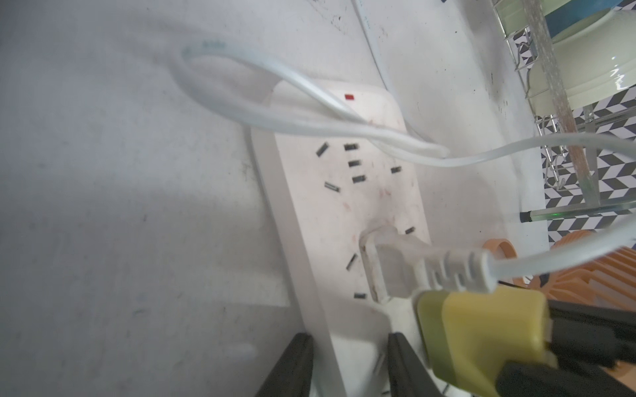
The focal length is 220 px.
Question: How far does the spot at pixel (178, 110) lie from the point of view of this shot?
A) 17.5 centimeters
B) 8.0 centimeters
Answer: B)

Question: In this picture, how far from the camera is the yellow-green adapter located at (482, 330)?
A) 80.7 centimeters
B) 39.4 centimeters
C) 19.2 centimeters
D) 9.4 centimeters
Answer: D)

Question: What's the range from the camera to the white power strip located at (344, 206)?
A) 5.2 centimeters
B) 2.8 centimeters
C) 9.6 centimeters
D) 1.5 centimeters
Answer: C)

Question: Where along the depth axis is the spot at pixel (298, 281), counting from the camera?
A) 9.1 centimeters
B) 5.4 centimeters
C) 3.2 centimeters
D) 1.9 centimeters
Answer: A)

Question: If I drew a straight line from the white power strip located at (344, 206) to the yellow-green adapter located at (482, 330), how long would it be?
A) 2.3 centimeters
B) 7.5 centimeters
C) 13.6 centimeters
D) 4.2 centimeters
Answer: B)

